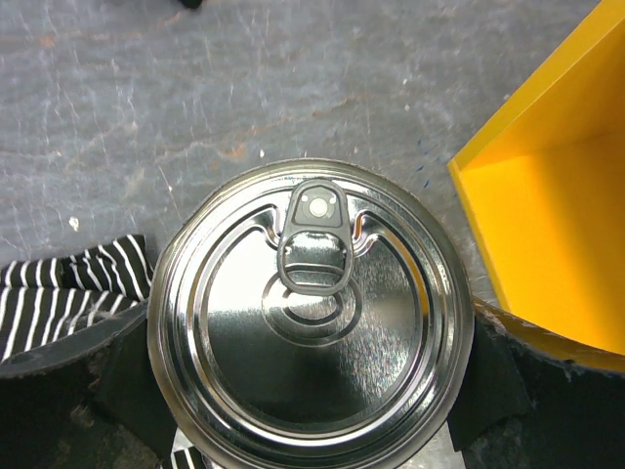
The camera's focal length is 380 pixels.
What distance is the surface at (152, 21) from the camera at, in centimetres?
About 31.2 centimetres
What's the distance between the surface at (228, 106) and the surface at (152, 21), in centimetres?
About 10.1 centimetres
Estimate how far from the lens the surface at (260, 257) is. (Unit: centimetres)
About 9.7 centimetres
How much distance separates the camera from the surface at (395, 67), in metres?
About 0.316 metres
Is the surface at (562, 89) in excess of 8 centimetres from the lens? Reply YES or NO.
YES
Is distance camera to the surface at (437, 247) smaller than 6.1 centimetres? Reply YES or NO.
NO
